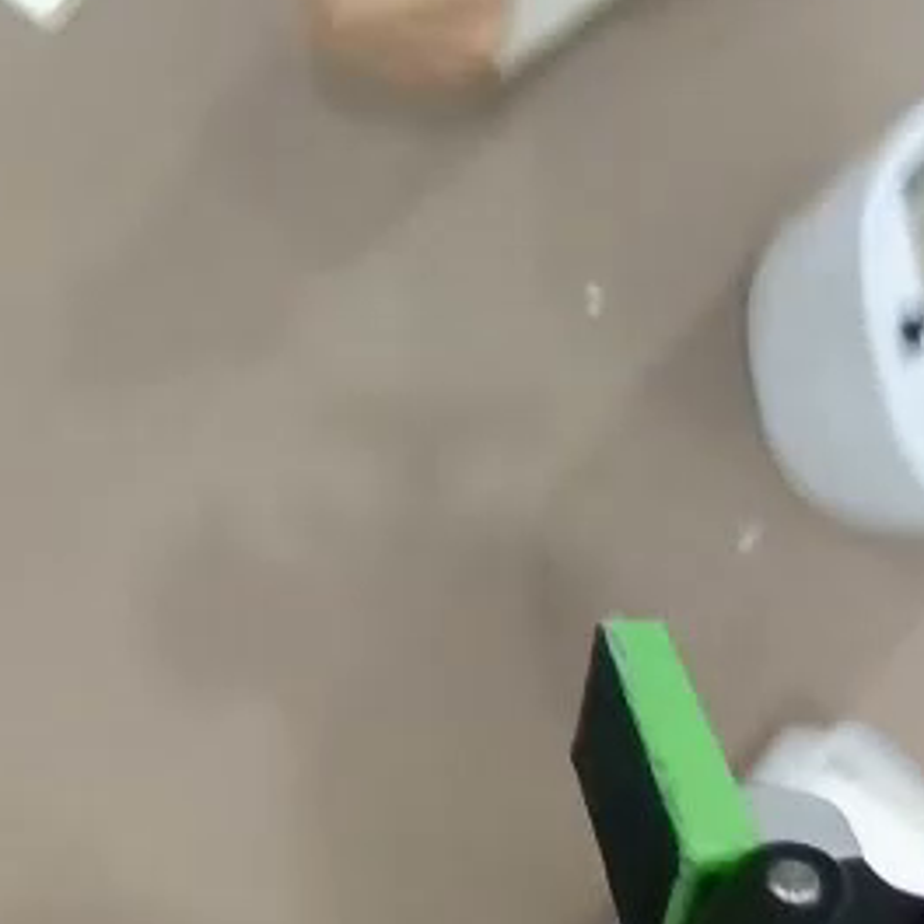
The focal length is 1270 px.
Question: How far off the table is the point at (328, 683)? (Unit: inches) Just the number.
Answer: 0.0

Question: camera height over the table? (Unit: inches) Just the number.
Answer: 19.0

